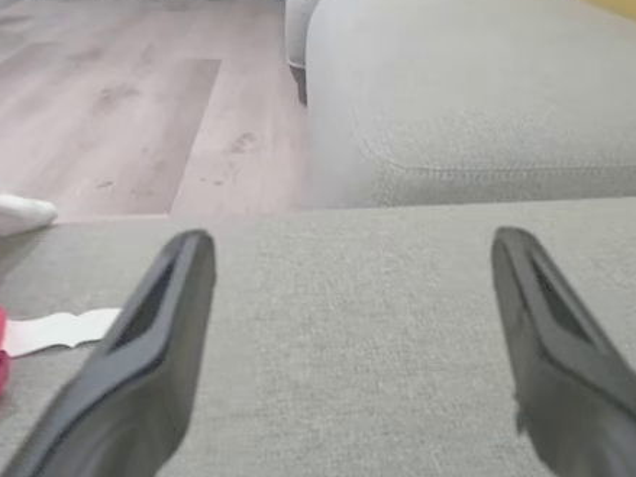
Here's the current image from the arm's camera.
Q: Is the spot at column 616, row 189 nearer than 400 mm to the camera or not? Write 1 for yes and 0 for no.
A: 0
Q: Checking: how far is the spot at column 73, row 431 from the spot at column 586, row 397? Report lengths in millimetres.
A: ~54 mm
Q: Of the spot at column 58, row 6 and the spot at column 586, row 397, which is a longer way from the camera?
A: The spot at column 58, row 6 is the more distant one.
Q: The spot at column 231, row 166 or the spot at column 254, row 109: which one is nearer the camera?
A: the spot at column 231, row 166
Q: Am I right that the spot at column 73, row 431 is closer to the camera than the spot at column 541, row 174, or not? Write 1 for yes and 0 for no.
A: 1
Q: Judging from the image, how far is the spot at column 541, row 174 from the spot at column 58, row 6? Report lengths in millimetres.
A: Best guess: 3262 mm.
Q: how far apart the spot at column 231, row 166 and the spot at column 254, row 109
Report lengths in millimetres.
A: Somewhere around 401 mm.
